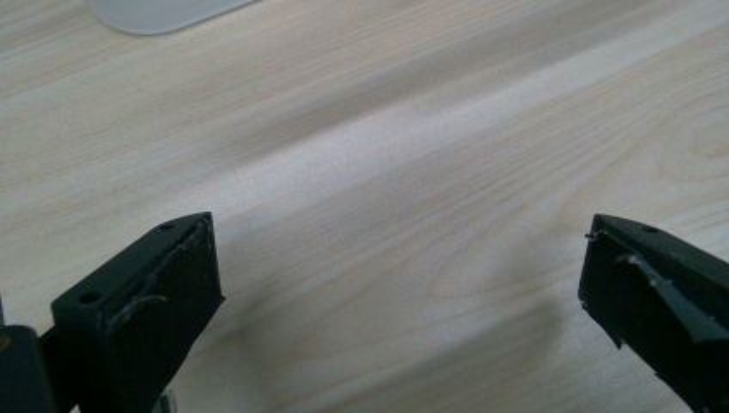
Tell me the distance from the viewpoint to pixel x=241, y=195. Answer in cm. Leave out the unit. Answer: 12.0
Does the gap between the lens and pixel x=602, y=86 exceed 20 centimetres? Return a boolean. Answer: false
Range to pixel x=459, y=317 in cm? Leave out the unit. Answer: 10.8
Is pixel x=315, y=197 in excess of 18 centimetres from the lens? Return a boolean. Answer: false
Which sits in front relative to the camera, pixel x=88, y=16 or pixel x=410, y=226? Answer: pixel x=410, y=226
Depth to pixel x=592, y=150, please. Answer in cm. Leave out the unit. Answer: 12.2
If I drew a straight line from pixel x=88, y=16 to pixel x=592, y=150, how long would it be in cm? Leave out the unit. Answer: 19.1
